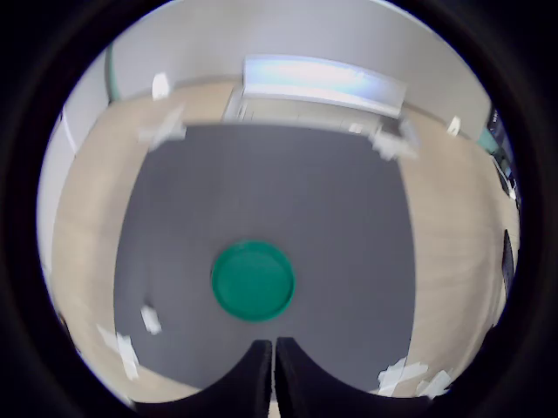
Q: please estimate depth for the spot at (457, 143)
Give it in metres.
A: 0.393 metres
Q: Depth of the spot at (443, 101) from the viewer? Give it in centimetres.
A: 33.6 centimetres
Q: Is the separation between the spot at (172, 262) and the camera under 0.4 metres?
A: yes
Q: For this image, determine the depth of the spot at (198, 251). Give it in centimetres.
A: 26.0 centimetres
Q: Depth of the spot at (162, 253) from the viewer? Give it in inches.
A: 10.0 inches
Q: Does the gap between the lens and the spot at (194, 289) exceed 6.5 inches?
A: yes
